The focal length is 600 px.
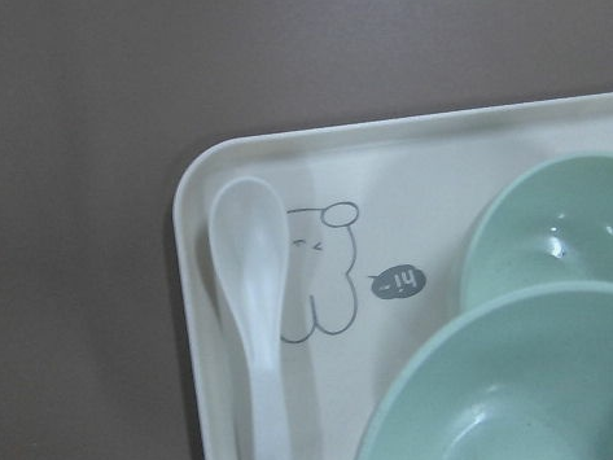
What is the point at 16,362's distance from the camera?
10.39 inches

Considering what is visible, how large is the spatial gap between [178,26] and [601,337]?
0.231 meters

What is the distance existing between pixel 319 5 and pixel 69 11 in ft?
0.404

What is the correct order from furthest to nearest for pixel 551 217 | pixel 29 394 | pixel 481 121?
pixel 481 121, pixel 551 217, pixel 29 394

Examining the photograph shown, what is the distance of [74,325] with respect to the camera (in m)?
0.270

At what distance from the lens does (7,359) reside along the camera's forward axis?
263mm

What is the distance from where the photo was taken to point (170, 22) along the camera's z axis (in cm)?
29.5

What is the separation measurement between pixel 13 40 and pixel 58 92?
0.032m

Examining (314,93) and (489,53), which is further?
(489,53)

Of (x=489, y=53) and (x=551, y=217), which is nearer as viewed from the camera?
(x=551, y=217)

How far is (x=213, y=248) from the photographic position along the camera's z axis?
0.268 metres

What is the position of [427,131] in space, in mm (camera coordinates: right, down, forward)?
(62, -50, 308)

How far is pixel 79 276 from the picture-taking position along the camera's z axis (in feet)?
0.895

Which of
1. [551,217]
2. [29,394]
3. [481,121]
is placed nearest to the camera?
[29,394]

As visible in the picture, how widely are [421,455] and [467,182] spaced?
15.5cm

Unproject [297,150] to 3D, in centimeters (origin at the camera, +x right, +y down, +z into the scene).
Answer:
(-0.4, -3.9, 29.5)

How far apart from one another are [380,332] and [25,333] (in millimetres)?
162

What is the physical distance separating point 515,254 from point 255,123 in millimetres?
142

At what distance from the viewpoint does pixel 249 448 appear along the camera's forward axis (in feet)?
0.879

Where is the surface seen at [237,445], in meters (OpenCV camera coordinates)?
(-0.031, 0.097, 0.273)

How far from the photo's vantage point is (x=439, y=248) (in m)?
0.304

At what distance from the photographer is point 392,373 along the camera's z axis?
29.2 cm
